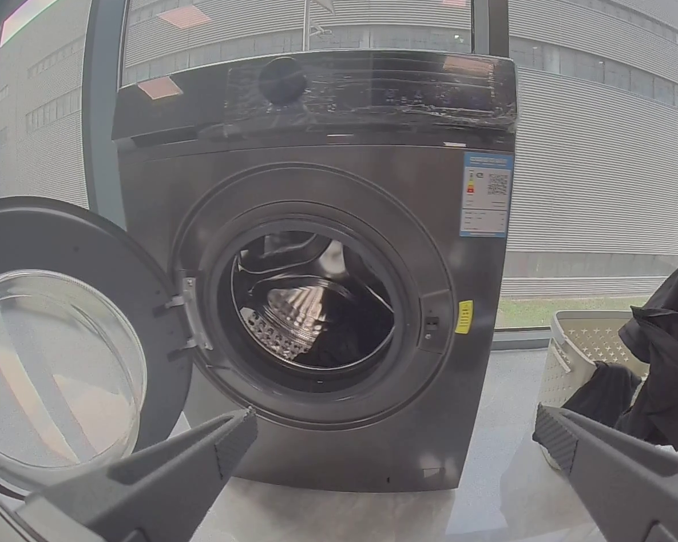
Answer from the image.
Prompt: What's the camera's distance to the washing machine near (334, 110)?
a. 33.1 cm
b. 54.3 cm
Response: a

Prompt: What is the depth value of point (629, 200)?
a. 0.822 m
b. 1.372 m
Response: a

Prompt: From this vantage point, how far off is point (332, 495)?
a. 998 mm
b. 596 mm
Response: b

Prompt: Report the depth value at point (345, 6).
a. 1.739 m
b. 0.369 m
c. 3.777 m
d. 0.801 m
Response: d

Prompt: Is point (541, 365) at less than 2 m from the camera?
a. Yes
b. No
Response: a

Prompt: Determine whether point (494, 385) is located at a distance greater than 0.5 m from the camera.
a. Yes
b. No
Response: a

